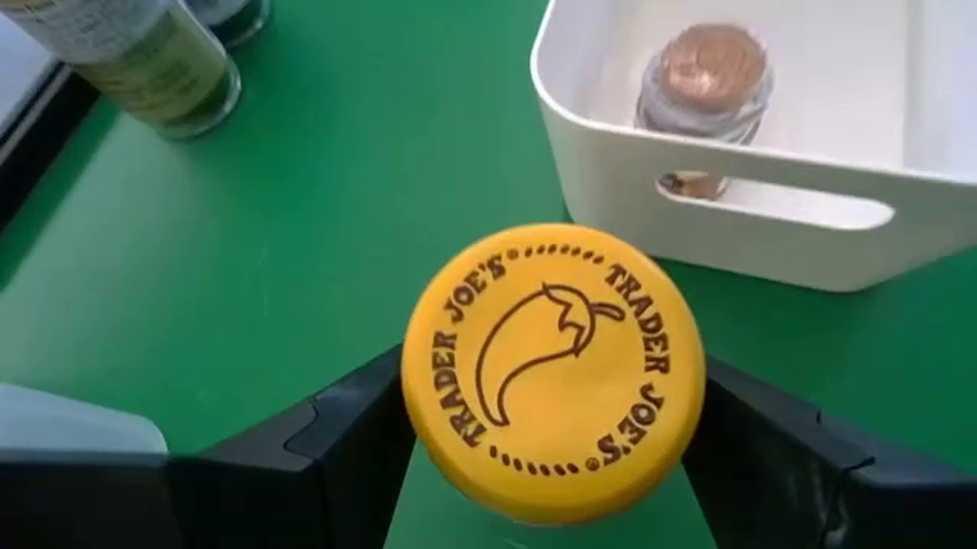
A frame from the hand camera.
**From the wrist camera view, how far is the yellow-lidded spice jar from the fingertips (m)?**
Close to 0.036 meters.

